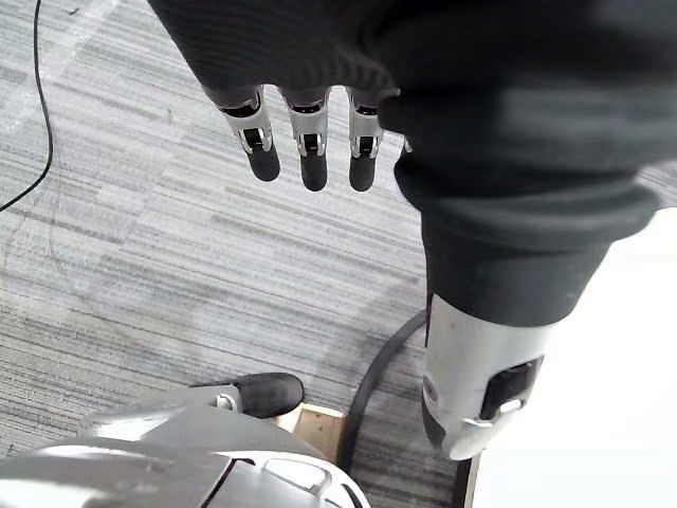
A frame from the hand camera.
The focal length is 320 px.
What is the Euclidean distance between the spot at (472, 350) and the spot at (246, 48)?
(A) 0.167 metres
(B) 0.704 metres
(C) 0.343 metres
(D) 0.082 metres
D

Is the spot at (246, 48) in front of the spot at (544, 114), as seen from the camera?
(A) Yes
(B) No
B

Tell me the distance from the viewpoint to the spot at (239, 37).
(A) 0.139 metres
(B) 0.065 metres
B

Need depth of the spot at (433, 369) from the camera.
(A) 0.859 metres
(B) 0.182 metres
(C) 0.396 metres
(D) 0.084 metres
D

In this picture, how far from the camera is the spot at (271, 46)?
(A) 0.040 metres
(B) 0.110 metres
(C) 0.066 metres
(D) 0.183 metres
C

